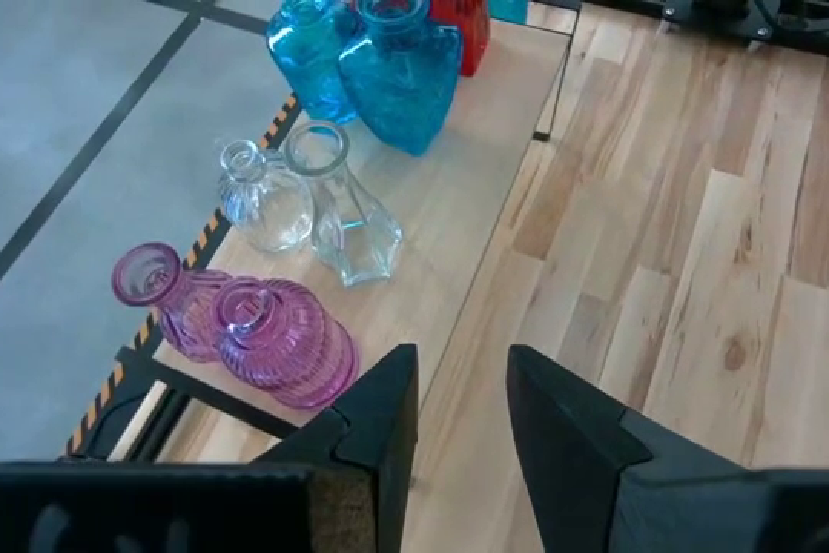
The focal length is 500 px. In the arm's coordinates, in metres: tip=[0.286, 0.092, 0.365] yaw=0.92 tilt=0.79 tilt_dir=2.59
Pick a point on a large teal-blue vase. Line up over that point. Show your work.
Large teal-blue vase: pixel (401, 56)
Going straight down, the gripper lands at: (481, 477)
Gap right in the picture ≈ -0.038 m
Gap up in the picture ≈ 0.245 m
Picture right, in the arm's axes = (cos(yaw), sin(yaw)) = (cos(0.92), sin(0.92)) = (0.606, 0.796)
Picture up, in the arm's axes = (-sin(yaw), cos(yaw)) = (-0.796, 0.606)
Move = gap right × picture right + gap up × picture up = -0.038 × (0.606, 0.796) + 0.245 × (-0.796, 0.606) = (-0.218, 0.118) m
Goal = tip + move = (0.286, 0.092) + (-0.218, 0.118) = (0.068, 0.210) m
Distance to move = √((-0.218)² + 0.118²) = 0.248 m
Lined up before the move (within 0.02 m)? 0.248 ≥ 0.02, so no
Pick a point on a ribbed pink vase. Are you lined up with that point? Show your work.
Ribbed pink vase: pixel (286, 344)
Going straight down, the gripper lands at: (481, 477)
Gap right in the picture ≈ -0.094 m
Gap up in the picture ≈ 0.049 m
Picture right, in the arm's axes = (cos(yaw), sin(yaw)) = (cos(0.92), sin(0.92)) = (0.606, 0.796)
Picture up, in the arm's axes = (-sin(yaw), cos(yaw)) = (-0.796, 0.606)
Move = gap right × picture right + gap up × picture up = -0.094 × (0.606, 0.796) + 0.049 × (-0.796, 0.606) = (-0.096, -0.045) m
Goal = tip + move = (0.286, 0.092) + (-0.096, -0.045) = (0.190, 0.047) m
Distance to move = √((-0.096)² + (-0.045)²) = 0.106 m
Lined up (within 0.02 m)? 0.106 ≥ 0.02, so no
